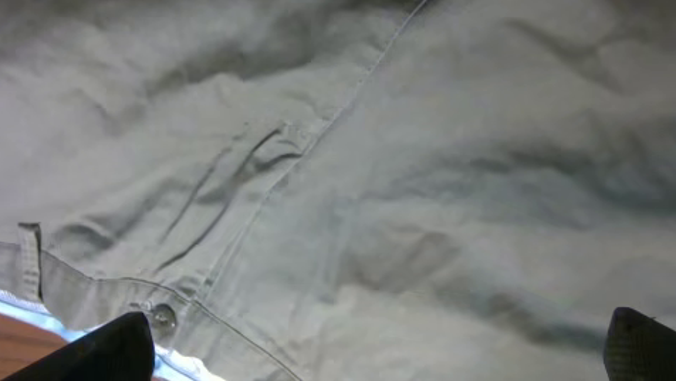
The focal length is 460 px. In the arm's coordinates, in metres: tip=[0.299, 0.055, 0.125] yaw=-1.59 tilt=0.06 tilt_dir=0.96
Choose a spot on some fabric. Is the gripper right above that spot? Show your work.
Fabric: pixel (396, 144)
Spot straight below the gripper: (391, 143)
Error right in the picture ≈ 0.003 m
Error up in the picture ≈ 0.000 m
Picture right, in the arm's axes = (cos(yaw), sin(yaw)) = (cos(-1.59), sin(-1.59)) = (-0.019, -1.000)
Picture up, in the arm's axes = (-sin(yaw), cos(yaw)) = (1.000, -0.019)
Move = error right × picture right + error up × picture up = 0.003 × (-0.019, -1.000) + 0.000 × (1.000, -0.019) = (0.000, -0.003) m
New position = tip + move = (0.299, 0.055) + (0.000, -0.003) = (0.299, 0.052) m
Length of the move = √(0.000² + (-0.003)²) = 0.003 m
Lined up (within 0.02 m)? 0.003 < 0.02, so yes
